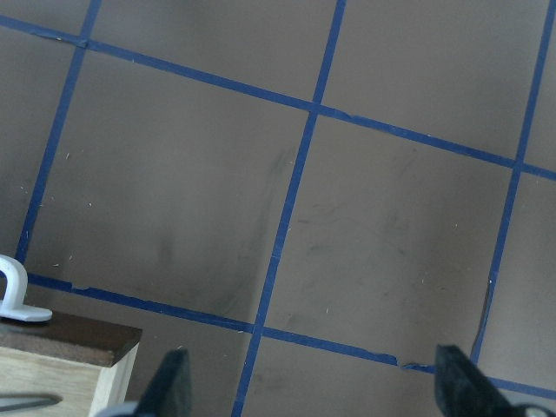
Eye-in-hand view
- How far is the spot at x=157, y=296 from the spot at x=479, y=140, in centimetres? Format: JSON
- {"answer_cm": 37.7}
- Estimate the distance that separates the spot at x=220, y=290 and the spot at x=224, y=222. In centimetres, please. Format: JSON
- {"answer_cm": 6.9}
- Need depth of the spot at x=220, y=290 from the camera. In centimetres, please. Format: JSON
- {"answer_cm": 41.0}
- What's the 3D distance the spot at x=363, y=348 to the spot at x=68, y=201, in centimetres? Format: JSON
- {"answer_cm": 33.5}
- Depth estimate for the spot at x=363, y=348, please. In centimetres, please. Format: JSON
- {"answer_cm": 42.5}
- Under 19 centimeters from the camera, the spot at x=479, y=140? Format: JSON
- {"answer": false}
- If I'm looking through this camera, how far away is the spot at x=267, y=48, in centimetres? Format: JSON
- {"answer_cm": 41.4}
